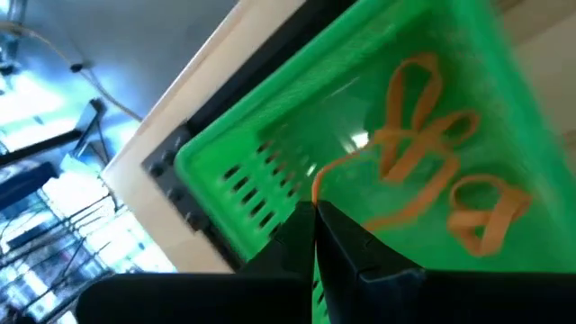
[INFO] depth reading for the green basket at pixel (269, 154): 15.1 cm
[INFO] closer one (pixel (128, 23), pixel (377, 167)): pixel (377, 167)
[INFO] pixel (250, 238) camera range: 12.9 cm
[INFO] viewer distance to pixel (364, 252): 6.6 cm
[INFO] depth at pixel (119, 254): 248.1 cm
